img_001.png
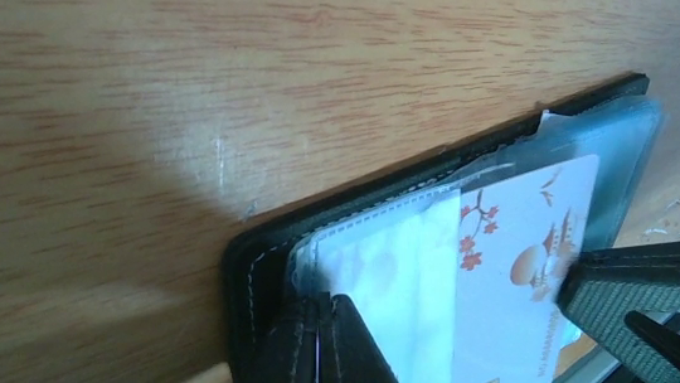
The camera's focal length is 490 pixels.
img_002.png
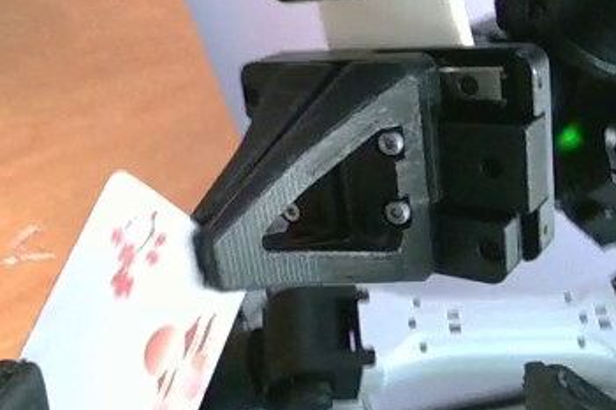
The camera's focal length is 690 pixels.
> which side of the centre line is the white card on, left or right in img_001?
Right.
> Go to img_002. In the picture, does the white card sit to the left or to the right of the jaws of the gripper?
Left.
